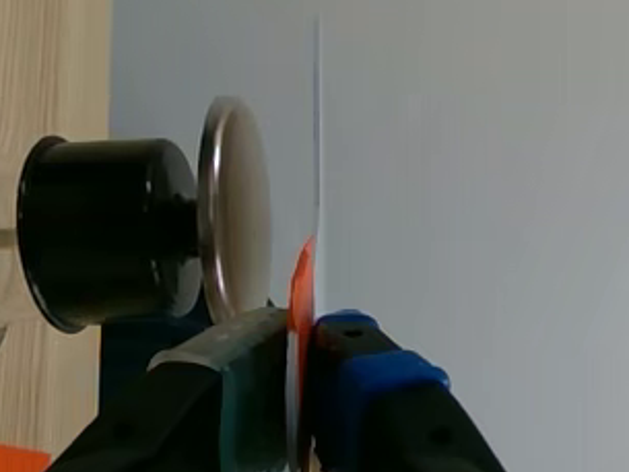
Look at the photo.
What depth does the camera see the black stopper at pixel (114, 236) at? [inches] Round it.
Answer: 6 in
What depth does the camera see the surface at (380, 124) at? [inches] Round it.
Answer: 29 in
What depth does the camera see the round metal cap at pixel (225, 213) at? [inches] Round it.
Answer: 6 in
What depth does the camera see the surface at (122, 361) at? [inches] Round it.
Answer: 21 in
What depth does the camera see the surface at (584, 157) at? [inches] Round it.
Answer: 28 in
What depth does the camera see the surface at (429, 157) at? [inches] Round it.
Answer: 29 in
